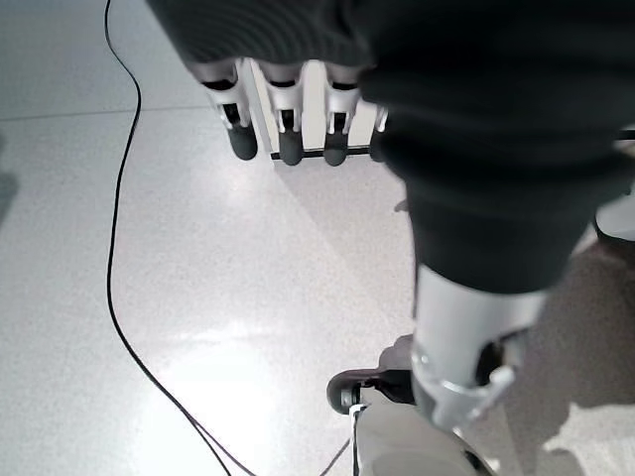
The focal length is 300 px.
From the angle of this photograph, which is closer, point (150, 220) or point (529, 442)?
point (529, 442)

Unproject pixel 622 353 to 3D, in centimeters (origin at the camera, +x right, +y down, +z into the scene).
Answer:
(45.4, 13.3, 45.2)

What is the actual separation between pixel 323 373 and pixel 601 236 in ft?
1.708

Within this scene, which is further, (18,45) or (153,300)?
(18,45)

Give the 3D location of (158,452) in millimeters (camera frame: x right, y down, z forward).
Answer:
(-226, 277, 449)

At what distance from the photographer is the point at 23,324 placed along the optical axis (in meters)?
0.526

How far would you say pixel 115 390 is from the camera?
48.8cm

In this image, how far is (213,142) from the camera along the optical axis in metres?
0.638

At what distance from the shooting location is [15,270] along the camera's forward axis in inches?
21.99

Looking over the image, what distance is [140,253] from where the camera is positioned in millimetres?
563

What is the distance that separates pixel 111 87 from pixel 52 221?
33.4 cm

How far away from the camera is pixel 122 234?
57.6cm

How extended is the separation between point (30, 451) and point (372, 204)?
67.9 cm

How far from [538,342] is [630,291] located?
0.175 meters

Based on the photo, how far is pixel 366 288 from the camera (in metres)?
0.523

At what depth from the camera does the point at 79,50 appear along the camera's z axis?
28.94 inches

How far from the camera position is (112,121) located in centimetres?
66.0

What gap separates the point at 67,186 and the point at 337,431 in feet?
2.222

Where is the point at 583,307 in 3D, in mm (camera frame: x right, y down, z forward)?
(421, 70, 481)

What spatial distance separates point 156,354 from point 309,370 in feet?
0.830
